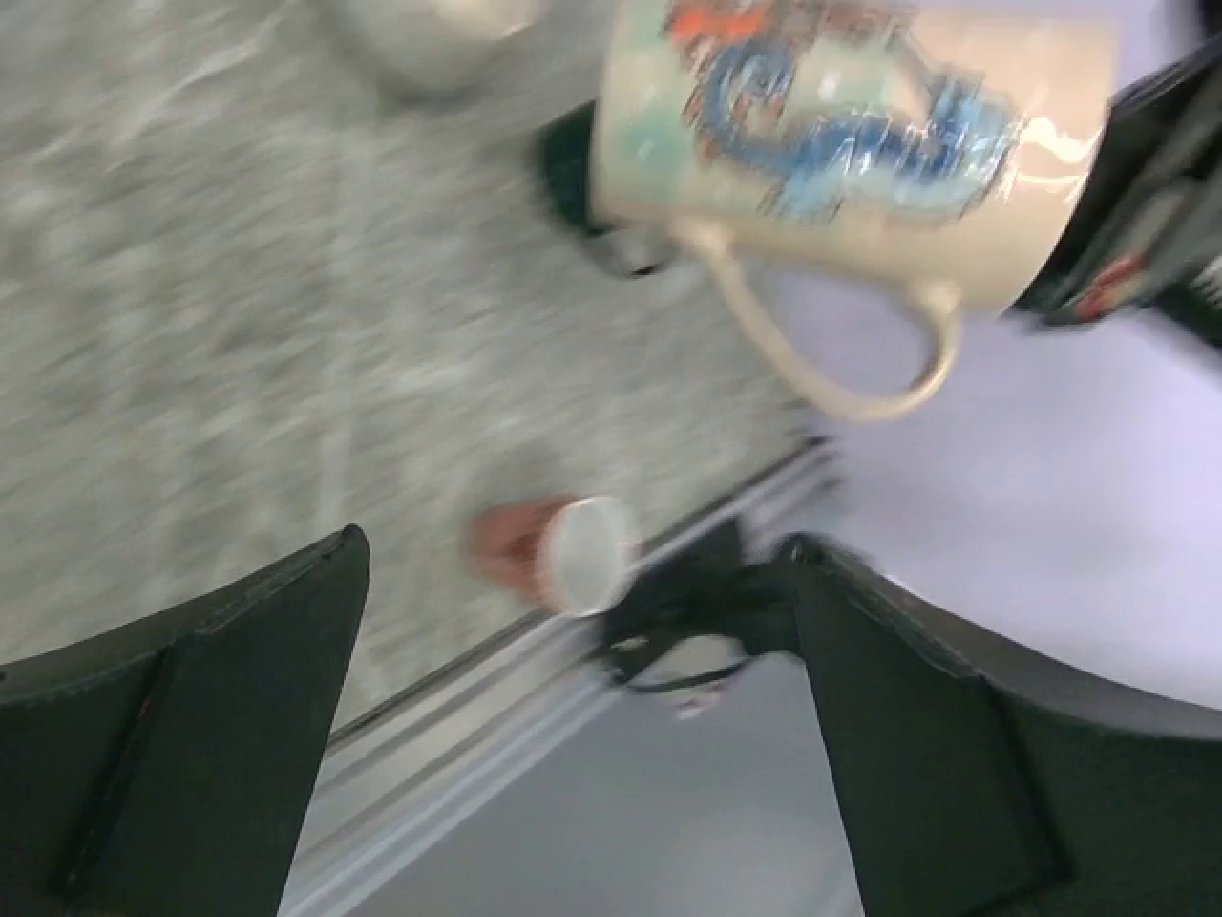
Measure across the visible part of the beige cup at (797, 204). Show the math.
Physical size ≈ 13.8 cm
Edge pixels: (593, 185), (1063, 229)
Size in pixels = √((1063 − 593)² + (229 − 185)²) = 472 px
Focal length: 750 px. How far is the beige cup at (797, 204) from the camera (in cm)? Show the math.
Distance = focal length × physical size ÷ size in pixels = 750 × 13.8 ÷ 472 = 21.9 cm
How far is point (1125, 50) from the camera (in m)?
0.558
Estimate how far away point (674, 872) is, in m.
0.636
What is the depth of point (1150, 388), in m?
0.612
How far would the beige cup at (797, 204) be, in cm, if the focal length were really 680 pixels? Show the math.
Distance = focal length × physical size ÷ size in pixels = 680 × 13.8 ÷ 472 = 19.9 cm
